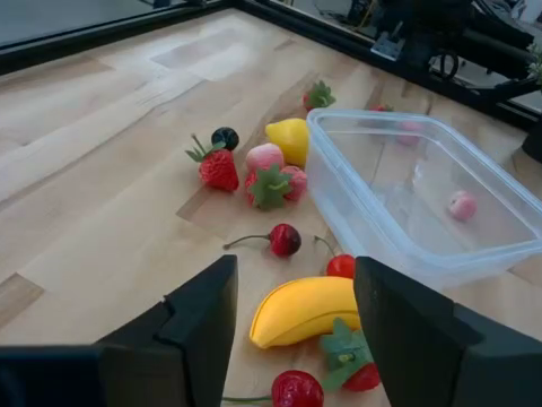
Question: Along the approach direction, how far must the gripper still advance to reach the strawberry at pixel (217, 170)? Roughly is fine.
Answer: 7 inches

Question: Given the gripper's current pointing direction, how far ahead of the fingertips is the yellow banana at pixel (297, 311)? Roughly is fine.
Answer: 3 inches

Question: How far does the TCP still need to travel forward to reach the level of the pink ball at pixel (462, 202)? Roughly is fine.
Answer: 8 inches

Question: Where does the strawberry at pixel (217, 170) sit, left or right, with respect to the gripper?
Answer: left

Question: Would you say the pink ball at pixel (462, 202) is left or right of the gripper?
Answer: right

